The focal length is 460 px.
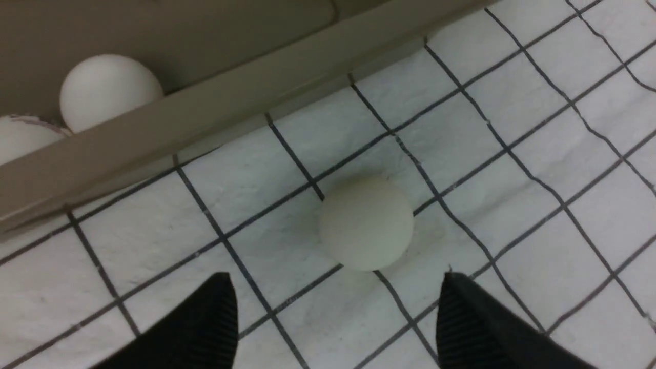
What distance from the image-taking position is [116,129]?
0.122 meters

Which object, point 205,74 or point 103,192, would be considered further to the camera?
point 205,74

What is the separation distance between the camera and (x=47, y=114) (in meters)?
0.210

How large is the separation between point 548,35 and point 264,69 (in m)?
0.205

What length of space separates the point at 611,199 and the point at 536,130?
51 mm

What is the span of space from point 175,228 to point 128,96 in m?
0.058

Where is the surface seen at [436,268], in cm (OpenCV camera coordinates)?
(4.9, 3.6, 21.4)

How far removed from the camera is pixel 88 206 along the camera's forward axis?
20.1 centimetres

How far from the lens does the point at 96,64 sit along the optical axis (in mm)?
189

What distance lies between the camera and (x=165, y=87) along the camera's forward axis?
22.2 centimetres

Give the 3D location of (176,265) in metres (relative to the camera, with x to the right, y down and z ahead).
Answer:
(-0.066, 0.032, 0.198)

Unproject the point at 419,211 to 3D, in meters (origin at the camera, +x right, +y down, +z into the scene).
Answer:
(0.043, 0.010, 0.222)

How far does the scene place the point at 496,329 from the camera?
0.087 meters

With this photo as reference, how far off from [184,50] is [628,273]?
244mm

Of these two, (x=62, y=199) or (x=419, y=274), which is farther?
(x=419, y=274)

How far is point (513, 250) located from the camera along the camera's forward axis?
22.2 cm

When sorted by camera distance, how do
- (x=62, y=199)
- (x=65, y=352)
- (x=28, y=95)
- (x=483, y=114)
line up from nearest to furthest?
(x=62, y=199), (x=65, y=352), (x=28, y=95), (x=483, y=114)

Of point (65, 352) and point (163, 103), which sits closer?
point (163, 103)

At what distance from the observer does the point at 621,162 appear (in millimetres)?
247

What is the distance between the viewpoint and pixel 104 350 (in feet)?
0.601

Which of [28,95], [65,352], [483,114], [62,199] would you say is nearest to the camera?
[62,199]

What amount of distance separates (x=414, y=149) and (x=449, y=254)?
54mm

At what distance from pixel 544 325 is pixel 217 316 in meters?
0.172
